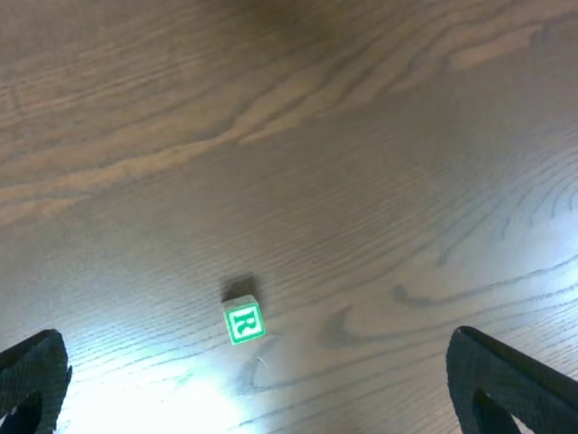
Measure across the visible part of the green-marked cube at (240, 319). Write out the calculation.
True size ≈ 3.0 cm
Endpoints: (227, 324), (260, 313)
Size in the image = √((260 - 227)² + (324 - 313)²) = 35 px
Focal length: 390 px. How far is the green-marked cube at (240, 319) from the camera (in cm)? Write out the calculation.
Depth = focal length · true size / size in the image = 390 · 3.0 / 35 = 33.4 cm
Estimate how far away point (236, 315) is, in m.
0.331
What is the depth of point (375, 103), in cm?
37.8
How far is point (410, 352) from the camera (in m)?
0.391
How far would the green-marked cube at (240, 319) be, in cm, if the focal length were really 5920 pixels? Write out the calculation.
Depth = focal length · true size / size in the image = 5920 · 3.0 / 35 = 507.4 cm
